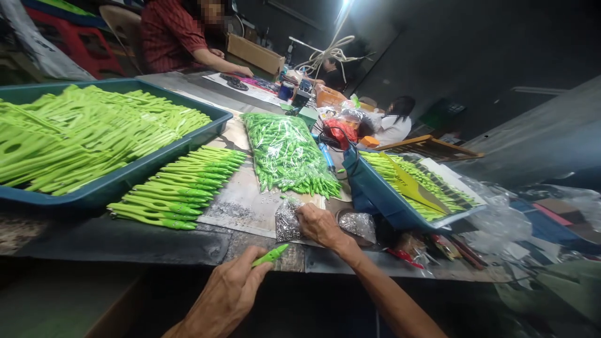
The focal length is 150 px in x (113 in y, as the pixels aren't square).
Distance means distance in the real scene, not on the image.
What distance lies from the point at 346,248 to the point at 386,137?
1.524m

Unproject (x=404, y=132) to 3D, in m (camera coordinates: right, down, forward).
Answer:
(1.033, -0.465, 1.415)

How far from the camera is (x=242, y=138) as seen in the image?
0.502 meters

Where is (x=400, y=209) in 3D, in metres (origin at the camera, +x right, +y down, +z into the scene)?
(0.211, 0.108, 0.300)

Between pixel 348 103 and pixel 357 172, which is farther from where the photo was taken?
pixel 348 103

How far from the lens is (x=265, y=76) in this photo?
4.157 feet

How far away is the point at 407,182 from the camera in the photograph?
1.315 ft

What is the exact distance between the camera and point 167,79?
626 mm

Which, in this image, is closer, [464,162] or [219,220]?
[219,220]

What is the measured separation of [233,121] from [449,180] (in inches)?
33.22

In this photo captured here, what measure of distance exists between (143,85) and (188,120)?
0.692ft

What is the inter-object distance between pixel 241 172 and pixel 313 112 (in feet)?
1.878

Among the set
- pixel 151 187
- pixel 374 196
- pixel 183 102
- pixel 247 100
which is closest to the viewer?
pixel 151 187

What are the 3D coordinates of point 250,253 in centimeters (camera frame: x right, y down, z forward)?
(-5.8, 14.3, 19.0)

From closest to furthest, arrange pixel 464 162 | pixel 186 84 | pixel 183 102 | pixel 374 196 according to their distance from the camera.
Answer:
pixel 374 196 → pixel 183 102 → pixel 186 84 → pixel 464 162

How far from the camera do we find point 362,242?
0.350m

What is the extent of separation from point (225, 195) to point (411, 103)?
1748 mm

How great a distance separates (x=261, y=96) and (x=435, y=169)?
103.1 cm

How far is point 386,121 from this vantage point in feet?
4.592

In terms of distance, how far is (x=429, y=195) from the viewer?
36.3cm

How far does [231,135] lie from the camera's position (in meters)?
0.498

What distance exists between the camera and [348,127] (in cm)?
83.6

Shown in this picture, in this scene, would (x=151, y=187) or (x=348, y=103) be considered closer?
(x=151, y=187)
